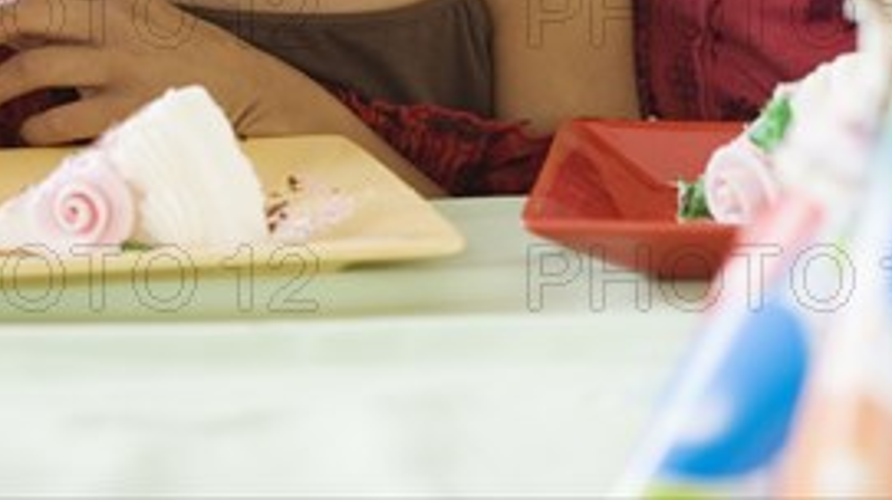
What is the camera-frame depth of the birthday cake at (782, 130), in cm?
117.4
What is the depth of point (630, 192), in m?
1.265
